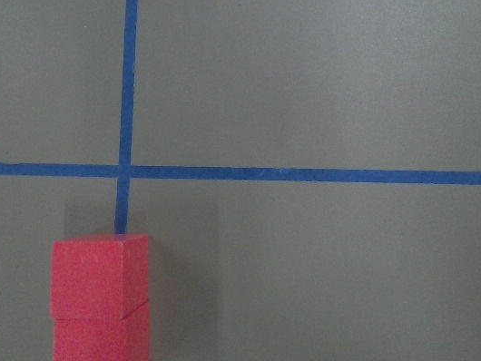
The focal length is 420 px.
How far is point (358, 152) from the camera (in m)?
0.324
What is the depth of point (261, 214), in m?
0.324
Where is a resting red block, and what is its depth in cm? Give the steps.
Pixel: (99, 281)
Edge pixels: (52, 277), (147, 277)
Size in pixels = 147 - 52 = 95 px
Physical size ≈ 6.5 cm
Depth = focal length * physical size / size in pixels = 420 * 6.5 / 95 = 28.7 cm
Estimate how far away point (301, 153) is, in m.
0.326
